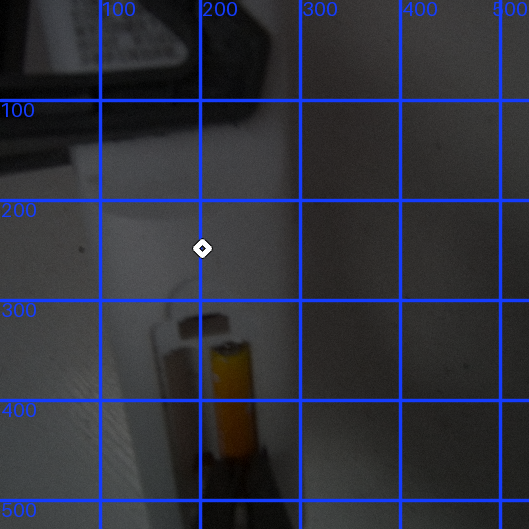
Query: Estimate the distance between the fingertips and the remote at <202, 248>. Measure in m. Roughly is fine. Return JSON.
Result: {"result_m": 0.06}
